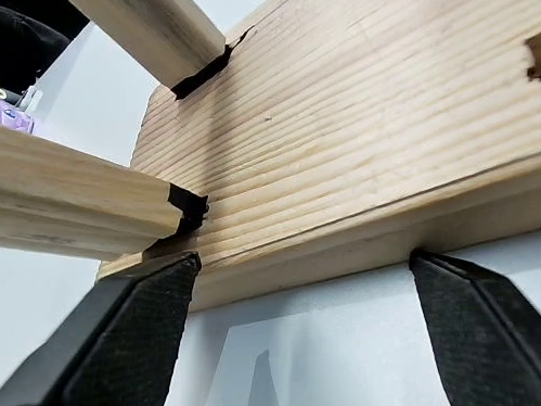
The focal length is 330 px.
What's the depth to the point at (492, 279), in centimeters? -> 6.2
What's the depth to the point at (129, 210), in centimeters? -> 10.0
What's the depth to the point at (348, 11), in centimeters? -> 13.0
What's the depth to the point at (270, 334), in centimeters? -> 11.2
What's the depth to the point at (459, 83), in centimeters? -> 8.4
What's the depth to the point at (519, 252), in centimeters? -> 7.9
